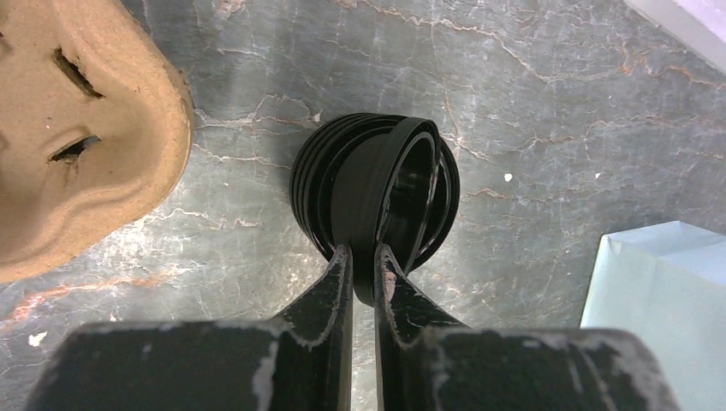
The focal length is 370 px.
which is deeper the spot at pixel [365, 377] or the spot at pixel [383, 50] the spot at pixel [383, 50]
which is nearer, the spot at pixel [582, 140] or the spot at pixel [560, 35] the spot at pixel [560, 35]
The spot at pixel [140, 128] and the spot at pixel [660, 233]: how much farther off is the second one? 20.6 cm
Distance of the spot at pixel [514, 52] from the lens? 25.7 cm
